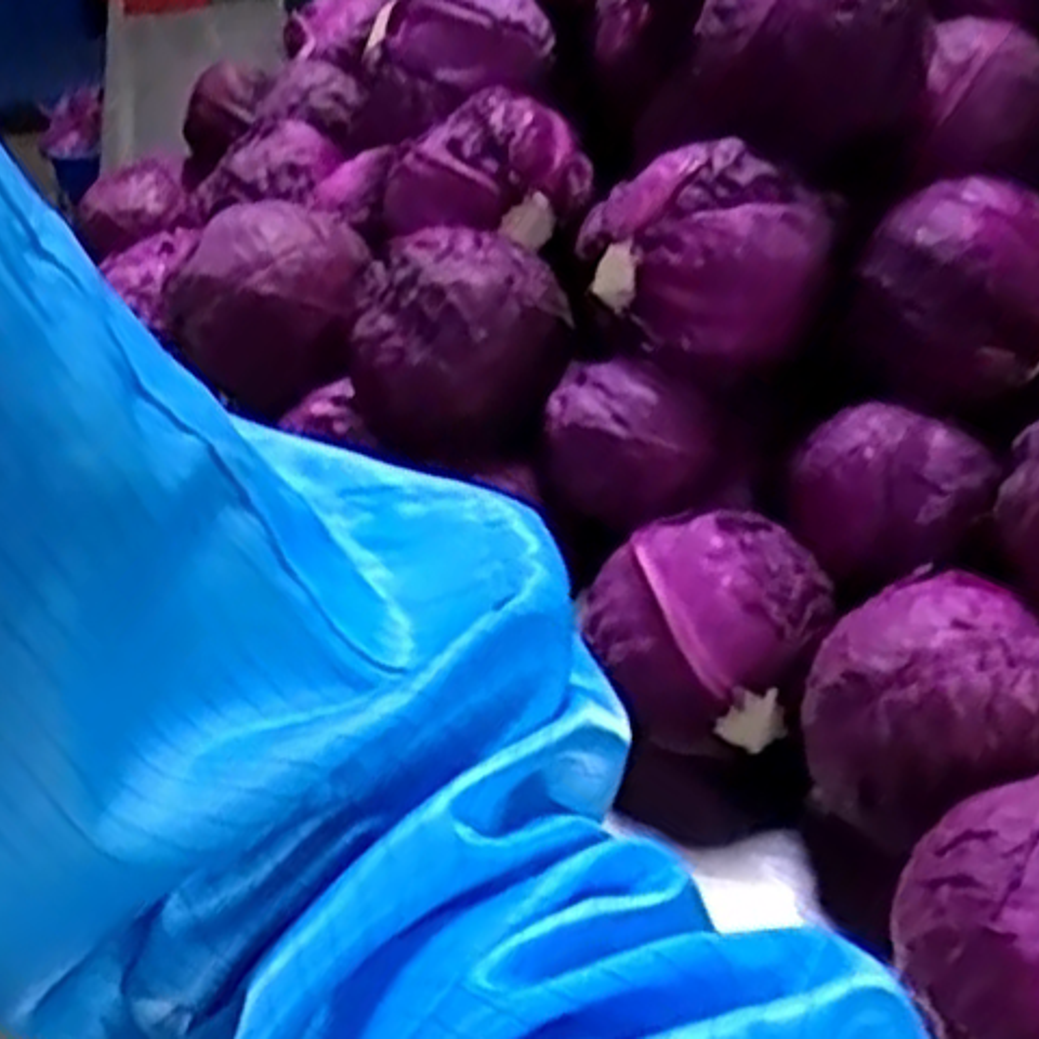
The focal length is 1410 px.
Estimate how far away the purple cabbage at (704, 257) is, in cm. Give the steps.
Endpoints: (573, 251), (832, 251)
Physical size ≈ 12.3 cm
Size in the image = 832 − 573 = 259 px
Distance from the camera = focal length × physical size ÷ size in the image = 1410 × 12.3 ÷ 259 = 67.0 cm
